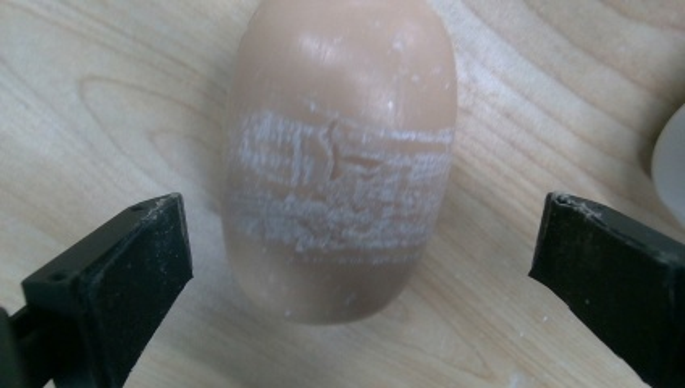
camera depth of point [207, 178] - 0.106 metres
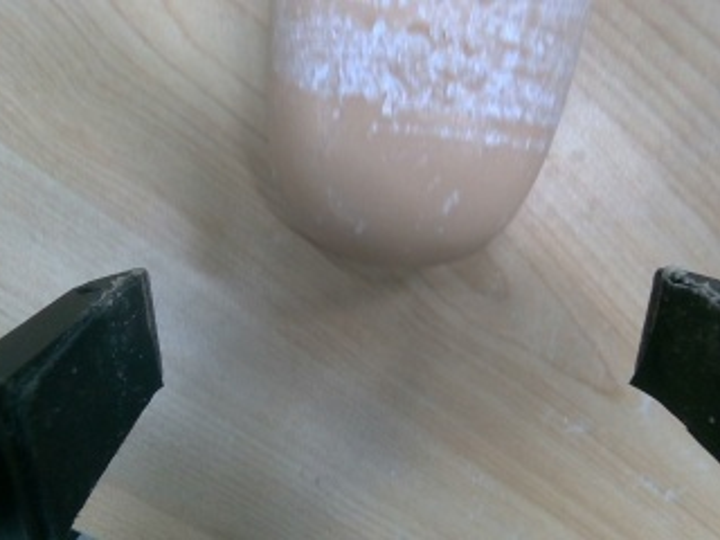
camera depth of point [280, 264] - 0.118 metres
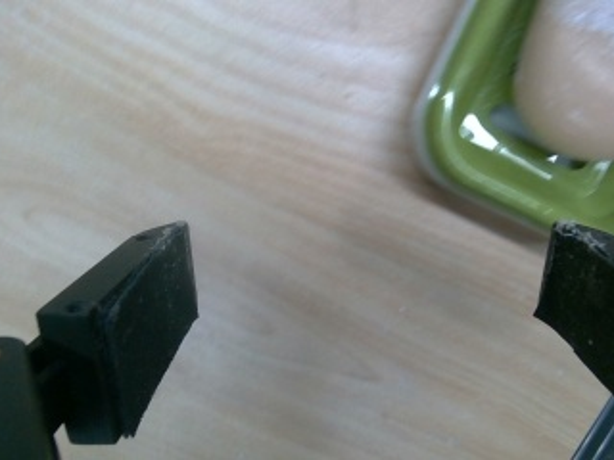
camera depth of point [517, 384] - 0.172 metres
